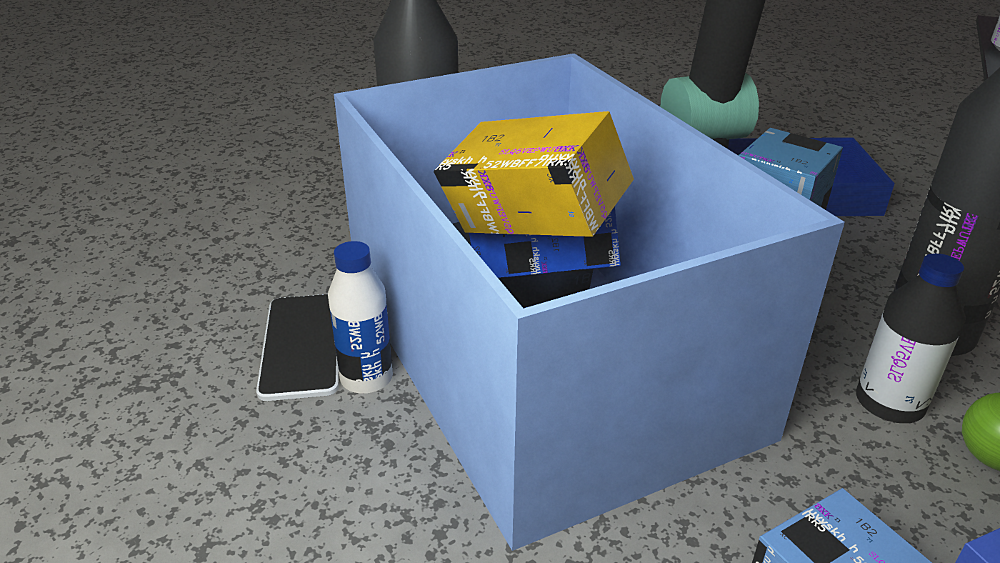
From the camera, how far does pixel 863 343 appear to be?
81.2 centimetres

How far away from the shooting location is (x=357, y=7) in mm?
1709

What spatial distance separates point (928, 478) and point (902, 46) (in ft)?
3.716

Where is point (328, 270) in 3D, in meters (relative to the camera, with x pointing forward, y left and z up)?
(0.911, 0.192, 0.012)

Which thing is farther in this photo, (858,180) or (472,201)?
(858,180)

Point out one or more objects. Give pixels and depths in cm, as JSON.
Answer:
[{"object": "phone", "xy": [298, 350], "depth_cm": 78.4}, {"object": "box", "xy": [537, 175], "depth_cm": 61.0}]

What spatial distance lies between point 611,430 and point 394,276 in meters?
0.250

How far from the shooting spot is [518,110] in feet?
2.797

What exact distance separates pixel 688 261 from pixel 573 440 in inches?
5.85

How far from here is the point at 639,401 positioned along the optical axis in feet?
1.905

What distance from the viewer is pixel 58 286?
0.883 m

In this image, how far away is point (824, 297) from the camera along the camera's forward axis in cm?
87.5

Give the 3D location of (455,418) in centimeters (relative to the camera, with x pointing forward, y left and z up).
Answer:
(66.0, 3.6, -11.1)

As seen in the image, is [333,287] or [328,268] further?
[328,268]

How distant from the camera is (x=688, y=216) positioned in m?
0.731

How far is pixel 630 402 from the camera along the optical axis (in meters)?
0.576

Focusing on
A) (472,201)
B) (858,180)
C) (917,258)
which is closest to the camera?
(472,201)

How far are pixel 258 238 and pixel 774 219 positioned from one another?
1.971 ft
